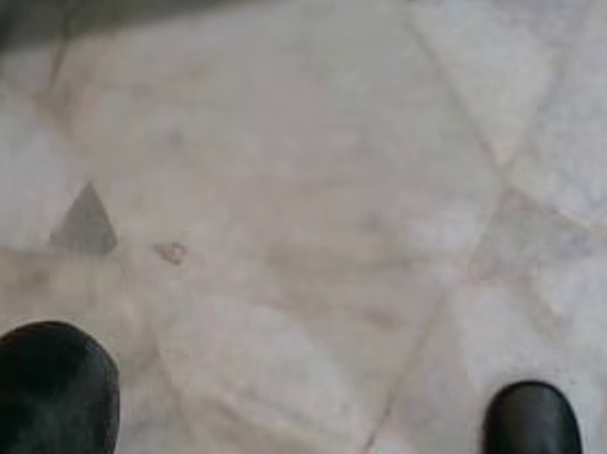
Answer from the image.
**Estimate the camera's range to pixel (270, 5). Reply in plain English.**
That's 68.2 cm.

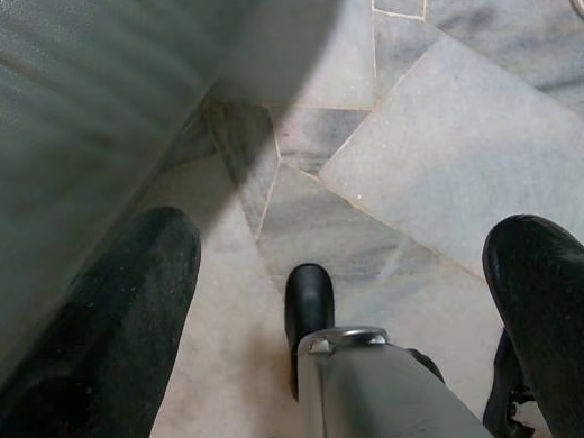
**Estimate the camera's range to pixel (286, 90). Reply in plain English.**
That's 66.1 cm.

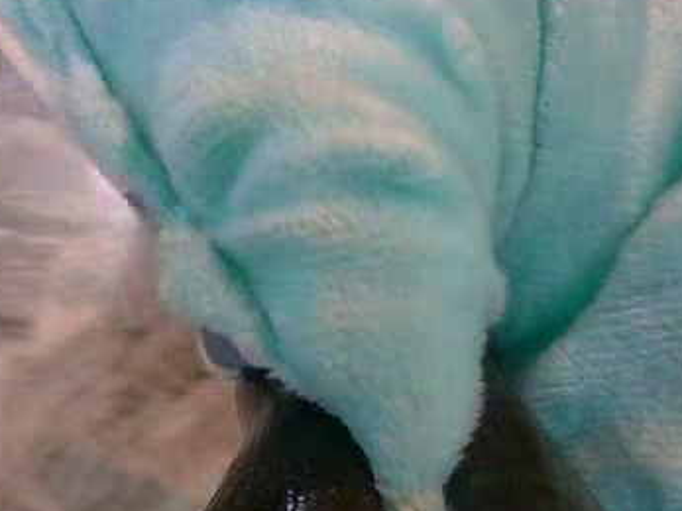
**Estimate the camera's range to pixel (539, 103). Reply in plain English.**
That's 9.6 cm.

